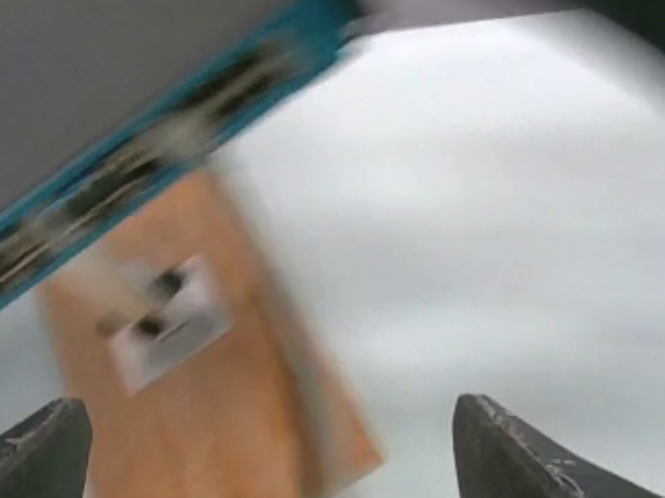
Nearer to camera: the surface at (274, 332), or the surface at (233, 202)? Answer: surface at (274, 332)
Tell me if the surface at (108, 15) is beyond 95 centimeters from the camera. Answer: no
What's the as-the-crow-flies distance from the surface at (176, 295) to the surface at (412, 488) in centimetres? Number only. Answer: 27.7
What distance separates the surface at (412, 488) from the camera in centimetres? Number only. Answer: 53.6
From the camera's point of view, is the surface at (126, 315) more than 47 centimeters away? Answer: yes
